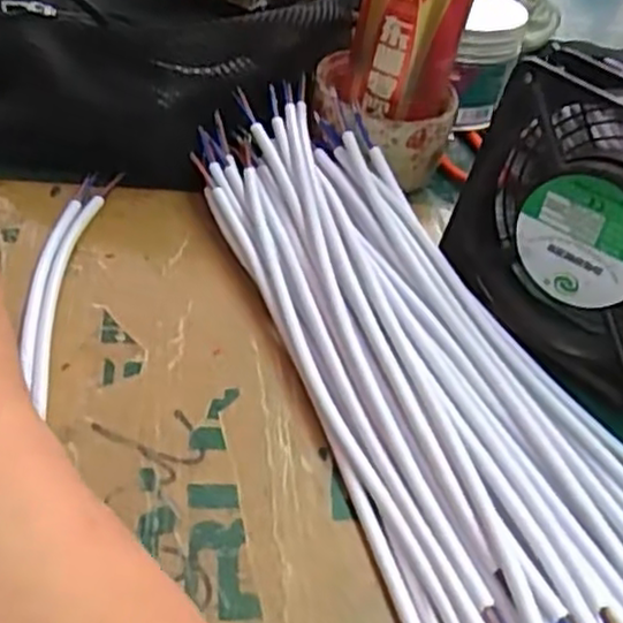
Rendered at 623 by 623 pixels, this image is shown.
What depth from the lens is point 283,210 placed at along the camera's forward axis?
389 mm

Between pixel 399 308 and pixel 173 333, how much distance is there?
0.328 feet

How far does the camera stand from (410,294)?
355mm

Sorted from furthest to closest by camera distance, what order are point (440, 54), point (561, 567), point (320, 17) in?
point (320, 17), point (440, 54), point (561, 567)

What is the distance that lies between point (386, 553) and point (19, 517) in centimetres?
15.9

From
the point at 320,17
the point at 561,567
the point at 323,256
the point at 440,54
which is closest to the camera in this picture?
the point at 561,567

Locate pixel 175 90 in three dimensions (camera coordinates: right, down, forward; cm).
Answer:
(-6.9, -11.3, 40.0)

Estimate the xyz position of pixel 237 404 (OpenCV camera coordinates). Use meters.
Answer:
(-0.030, 0.038, 0.331)

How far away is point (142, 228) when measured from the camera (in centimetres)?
39.8

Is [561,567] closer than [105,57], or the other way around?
[561,567]

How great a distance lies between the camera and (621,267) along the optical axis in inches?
13.43

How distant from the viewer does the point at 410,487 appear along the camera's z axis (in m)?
0.30

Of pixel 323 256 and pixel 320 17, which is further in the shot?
pixel 320 17

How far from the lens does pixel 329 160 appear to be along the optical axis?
0.41 m

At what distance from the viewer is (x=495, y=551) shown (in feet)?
0.91

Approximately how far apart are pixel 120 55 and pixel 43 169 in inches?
2.87

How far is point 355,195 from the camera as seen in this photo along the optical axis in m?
0.40

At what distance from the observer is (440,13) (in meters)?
0.40

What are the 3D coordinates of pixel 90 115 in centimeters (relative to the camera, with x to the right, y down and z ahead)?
(-11.3, -10.0, 40.2)

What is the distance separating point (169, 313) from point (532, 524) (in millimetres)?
177

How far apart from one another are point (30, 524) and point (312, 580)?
0.461ft
